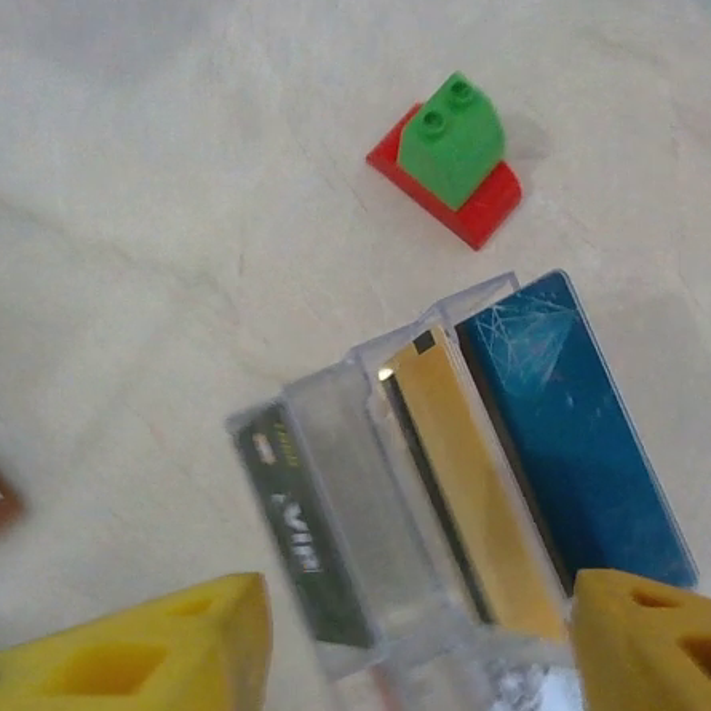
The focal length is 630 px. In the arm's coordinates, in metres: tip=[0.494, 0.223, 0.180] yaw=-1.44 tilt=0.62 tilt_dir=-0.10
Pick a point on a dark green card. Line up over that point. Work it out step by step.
Dark green card: pixel (288, 521)
Spot straight below the gripper: (363, 531)
Gap right in the image ≈ -0.024 m
Gap up in the image ≈ 0.001 m
Image right, in the arm's axes = (cos(yaw), sin(yaw)) = (cos(-1.44), sin(-1.44)) = (0.130, -0.991)
Image up, in the arm's axes = (-sin(yaw), cos(yaw)) = (0.991, 0.130)
Move = gap right * image right + gap up * image up = -0.024 * (0.130, -0.991) + 0.001 * (0.991, 0.130) = (-0.002, 0.024) m
Target = tip + move = (0.494, 0.223) + (-0.002, 0.024) = (0.492, 0.247) m
Distance to move = sqrt((-0.002)^2 + 0.024^2) = 0.024 m
Lined up already (within 0.02 m)? 0.024 >= 0.02, so no
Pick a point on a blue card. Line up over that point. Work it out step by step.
Blue card: pixel (571, 425)
Spot straight below the gripper: (363, 531)
Gap right in the image ≈ 0.050 m
Gap up in the image ≈ 0.031 m
Image right, in the arm's axes = (cos(yaw), sin(yaw)) = (cos(-1.44), sin(-1.44)) = (0.130, -0.991)
Image up, in the arm's axes = (-sin(yaw), cos(yaw)) = (0.991, 0.130)
Move = gap right * image right + gap up * image up = 0.050 * (0.130, -0.991) + 0.031 * (0.991, 0.130) = (0.037, -0.046) m
Target = tip + move = (0.494, 0.223) + (0.037, -0.046) = (0.531, 0.177) m
Distance to move = sqrt(0.037^2 + (-0.046)^2) = 0.059 m
Lined up already (within 0.02 m)? 0.059 >= 0.02, so no
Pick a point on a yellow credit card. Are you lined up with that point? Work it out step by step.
Yellow credit card: pixel (475, 465)
Spot straight below the gripper: (363, 531)
Gap right in the image ≈ 0.028 m
Gap up in the image ≈ 0.021 m
Image right, in the arm's axes = (cos(yaw), sin(yaw)) = (cos(-1.44), sin(-1.44)) = (0.130, -0.991)
Image up, in the arm's axes = (-sin(yaw), cos(yaw)) = (0.991, 0.130)
Move = gap right * image right + gap up * image up = 0.028 * (0.130, -0.991) + 0.021 * (0.991, 0.130) = (0.024, -0.025) m
Target = tip + move = (0.494, 0.223) + (0.024, -0.025) = (0.518, 0.198) m
Distance to move = sqrt(0.024^2 + (-0.025)^2) = 0.035 m
Lined up (within 0.02 m)? 0.035 >= 0.02, so no
